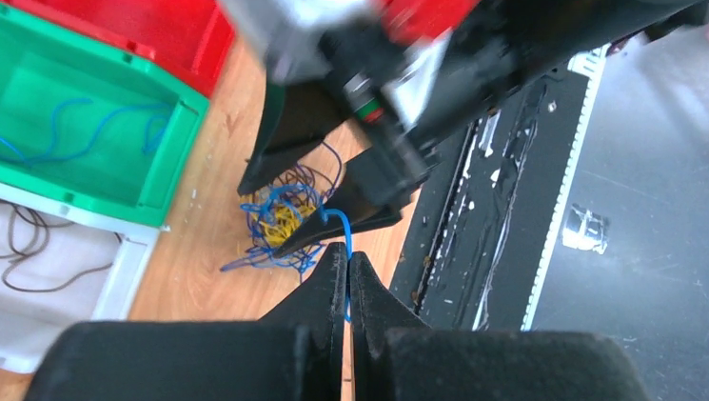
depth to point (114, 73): 13.3 inches
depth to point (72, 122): 14.4 inches
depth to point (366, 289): 4.0 inches
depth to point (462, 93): 7.1 inches
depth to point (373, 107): 6.0 inches
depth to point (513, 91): 7.7 inches
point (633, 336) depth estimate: 18.8 inches
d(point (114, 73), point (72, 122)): 2.8 inches
